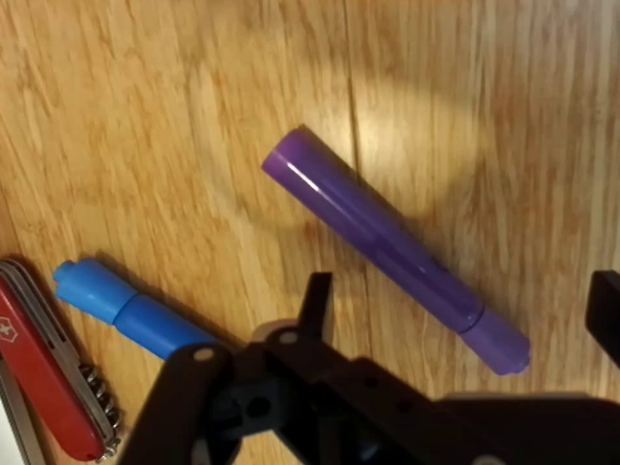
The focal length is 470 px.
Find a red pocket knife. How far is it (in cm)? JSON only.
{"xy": [62, 386], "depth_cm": 18.6}
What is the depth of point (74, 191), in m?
0.19
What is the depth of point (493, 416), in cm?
9.1
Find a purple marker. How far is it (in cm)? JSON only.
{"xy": [301, 166], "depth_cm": 16.5}
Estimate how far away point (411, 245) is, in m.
0.17
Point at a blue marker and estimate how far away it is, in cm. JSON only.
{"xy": [92, 288], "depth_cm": 18.1}
